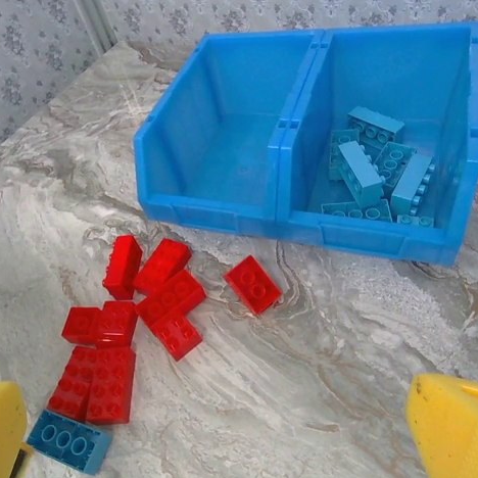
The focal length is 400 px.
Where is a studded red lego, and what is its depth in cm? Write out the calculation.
Pixel: (248, 280)
Edge pixels: (237, 265), (269, 306)
Span in the image = sqrt((269 - 237)^2 + (306 - 265)^2) = 52 px
Real span: about 4.9 cm
Distance from the camera = focal length * real span / span in the image = 400 * 4.9 / 52 = 37.7 cm
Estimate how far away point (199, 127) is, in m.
0.507
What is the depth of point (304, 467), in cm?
29.5
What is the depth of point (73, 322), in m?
0.394
